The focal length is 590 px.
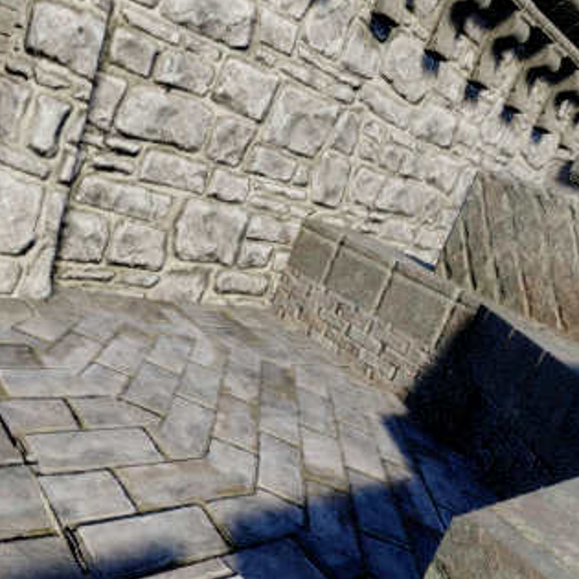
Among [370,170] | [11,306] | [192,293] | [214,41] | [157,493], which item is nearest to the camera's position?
[157,493]

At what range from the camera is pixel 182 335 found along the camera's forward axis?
4575mm

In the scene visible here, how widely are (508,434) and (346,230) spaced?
265cm

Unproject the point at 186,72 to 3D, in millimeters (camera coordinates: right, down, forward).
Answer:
(-813, -1712, 4386)

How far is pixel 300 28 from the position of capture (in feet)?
16.4

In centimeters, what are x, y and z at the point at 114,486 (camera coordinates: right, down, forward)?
(-76, 83, 255)

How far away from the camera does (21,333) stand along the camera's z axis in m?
3.45

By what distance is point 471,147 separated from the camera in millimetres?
7752

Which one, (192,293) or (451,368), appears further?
(192,293)

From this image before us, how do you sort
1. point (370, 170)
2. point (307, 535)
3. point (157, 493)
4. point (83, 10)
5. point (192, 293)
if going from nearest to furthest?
1. point (157, 493)
2. point (307, 535)
3. point (83, 10)
4. point (192, 293)
5. point (370, 170)

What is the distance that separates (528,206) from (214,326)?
2.71m

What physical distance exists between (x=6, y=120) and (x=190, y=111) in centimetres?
151

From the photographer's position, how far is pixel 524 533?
1.33 meters

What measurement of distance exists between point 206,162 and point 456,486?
2.98 m

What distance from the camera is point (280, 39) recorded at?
4.90 metres

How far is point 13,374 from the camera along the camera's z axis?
300cm

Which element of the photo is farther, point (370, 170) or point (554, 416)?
point (370, 170)

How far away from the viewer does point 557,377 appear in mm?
3687

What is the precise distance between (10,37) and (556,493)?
13.1 feet

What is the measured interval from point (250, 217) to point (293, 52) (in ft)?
5.09

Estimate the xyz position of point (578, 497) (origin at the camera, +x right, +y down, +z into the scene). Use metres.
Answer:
(0.68, 0.49, 1.65)

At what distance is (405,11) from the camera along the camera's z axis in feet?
19.2

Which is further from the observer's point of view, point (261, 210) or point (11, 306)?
point (261, 210)
